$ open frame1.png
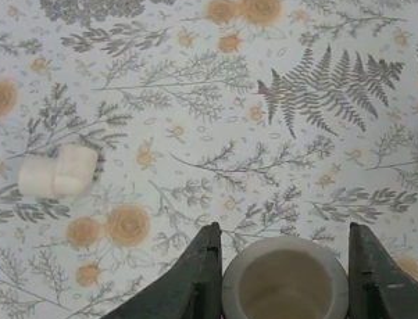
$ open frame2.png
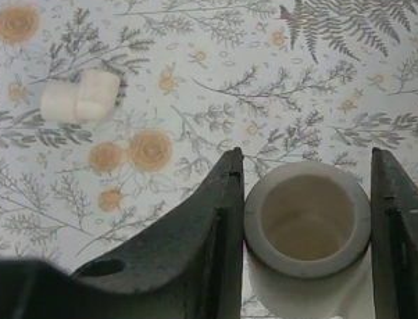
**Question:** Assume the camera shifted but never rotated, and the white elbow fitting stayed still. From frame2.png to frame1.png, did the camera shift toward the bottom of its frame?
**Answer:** No.

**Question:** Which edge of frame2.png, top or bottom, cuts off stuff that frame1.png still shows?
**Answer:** Top.

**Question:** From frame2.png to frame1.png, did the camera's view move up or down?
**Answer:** Up.

